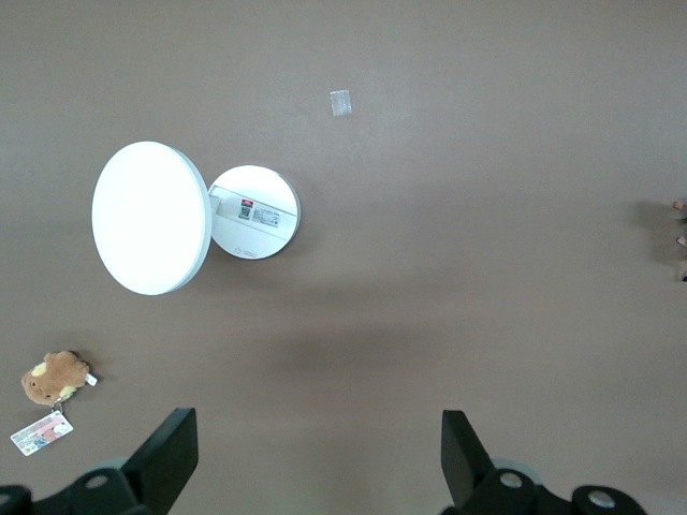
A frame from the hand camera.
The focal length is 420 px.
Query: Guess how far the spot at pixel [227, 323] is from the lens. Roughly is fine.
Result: 58 centimetres
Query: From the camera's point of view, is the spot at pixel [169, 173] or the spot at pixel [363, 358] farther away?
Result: the spot at pixel [363, 358]
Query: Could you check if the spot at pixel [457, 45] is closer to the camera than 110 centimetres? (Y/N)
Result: Y
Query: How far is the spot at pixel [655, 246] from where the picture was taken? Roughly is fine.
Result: 56 centimetres
